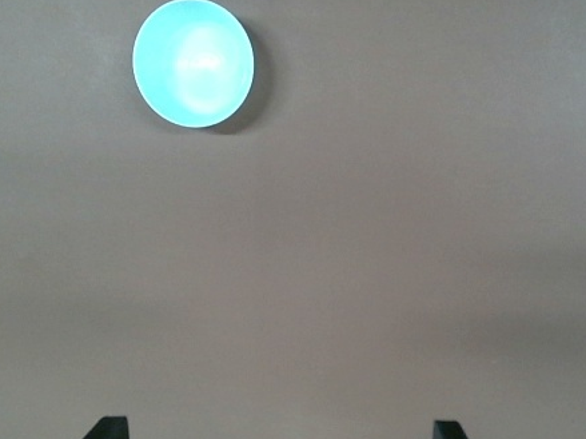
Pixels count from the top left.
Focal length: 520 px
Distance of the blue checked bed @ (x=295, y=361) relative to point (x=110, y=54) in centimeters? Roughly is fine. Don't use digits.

Blue checked bed not visible.

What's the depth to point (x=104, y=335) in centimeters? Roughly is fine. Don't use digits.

Sixty-two centimetres.

